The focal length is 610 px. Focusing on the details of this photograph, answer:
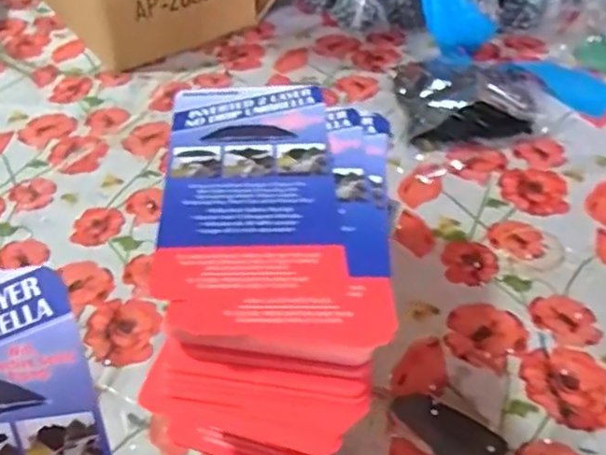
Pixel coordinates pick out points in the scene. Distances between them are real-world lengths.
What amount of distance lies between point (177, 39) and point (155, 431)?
0.425m

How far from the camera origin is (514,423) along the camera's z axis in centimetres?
33.7

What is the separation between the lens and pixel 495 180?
19.26 inches

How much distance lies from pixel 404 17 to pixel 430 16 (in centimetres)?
7.0

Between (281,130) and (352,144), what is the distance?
41mm

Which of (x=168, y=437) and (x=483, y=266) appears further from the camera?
(x=483, y=266)

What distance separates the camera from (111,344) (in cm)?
36.1

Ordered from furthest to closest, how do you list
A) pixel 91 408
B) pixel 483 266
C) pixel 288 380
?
1. pixel 483 266
2. pixel 288 380
3. pixel 91 408

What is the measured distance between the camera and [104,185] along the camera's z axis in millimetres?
469

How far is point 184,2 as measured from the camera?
59.1 centimetres

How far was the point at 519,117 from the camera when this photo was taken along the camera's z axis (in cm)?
51.5

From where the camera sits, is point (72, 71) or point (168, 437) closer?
point (168, 437)

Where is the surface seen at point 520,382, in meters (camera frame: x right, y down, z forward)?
(0.123, 0.090, 0.356)

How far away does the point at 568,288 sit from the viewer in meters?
0.414

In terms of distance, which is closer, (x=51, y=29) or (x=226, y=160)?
(x=226, y=160)

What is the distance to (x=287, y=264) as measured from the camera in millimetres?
279

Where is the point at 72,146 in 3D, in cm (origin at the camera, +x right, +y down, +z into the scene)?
(-19.7, -6.8, 50.7)

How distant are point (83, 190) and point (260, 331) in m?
0.273

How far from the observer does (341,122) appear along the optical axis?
0.362 meters

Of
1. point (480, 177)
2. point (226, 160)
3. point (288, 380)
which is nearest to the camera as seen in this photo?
point (288, 380)

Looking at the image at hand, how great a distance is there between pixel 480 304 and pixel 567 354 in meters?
0.057

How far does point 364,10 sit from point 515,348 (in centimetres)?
39.4

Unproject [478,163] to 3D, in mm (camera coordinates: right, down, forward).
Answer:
(133, -47, 501)
